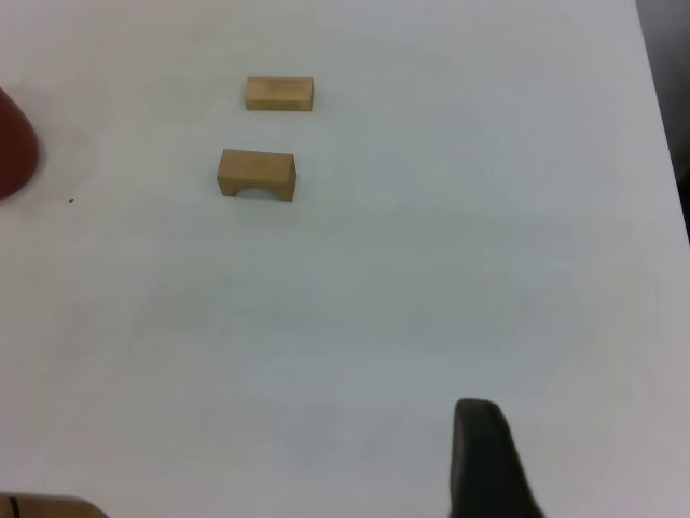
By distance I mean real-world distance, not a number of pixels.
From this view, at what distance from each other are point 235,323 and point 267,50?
298 millimetres

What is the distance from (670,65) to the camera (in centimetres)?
87.8

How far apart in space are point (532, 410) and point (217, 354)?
235 mm

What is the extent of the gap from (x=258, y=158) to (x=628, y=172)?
0.318 m

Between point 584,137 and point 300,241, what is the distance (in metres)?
0.272

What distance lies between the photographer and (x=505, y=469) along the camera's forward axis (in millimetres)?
98

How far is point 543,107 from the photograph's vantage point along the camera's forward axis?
1.997 ft

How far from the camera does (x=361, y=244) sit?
54.4 centimetres

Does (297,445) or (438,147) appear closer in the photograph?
(297,445)

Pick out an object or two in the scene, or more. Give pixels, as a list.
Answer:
- red cup [14,151]

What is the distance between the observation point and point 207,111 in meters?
0.620

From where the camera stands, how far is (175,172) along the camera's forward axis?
58.7 centimetres

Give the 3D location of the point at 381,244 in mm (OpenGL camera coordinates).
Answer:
(35, 17, -543)

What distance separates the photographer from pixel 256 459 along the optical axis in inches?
18.12

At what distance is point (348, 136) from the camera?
0.601 meters

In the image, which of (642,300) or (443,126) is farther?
(443,126)

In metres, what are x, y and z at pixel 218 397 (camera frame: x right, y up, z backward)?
(-0.089, -0.097, -0.483)

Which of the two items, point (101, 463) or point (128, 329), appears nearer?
point (101, 463)
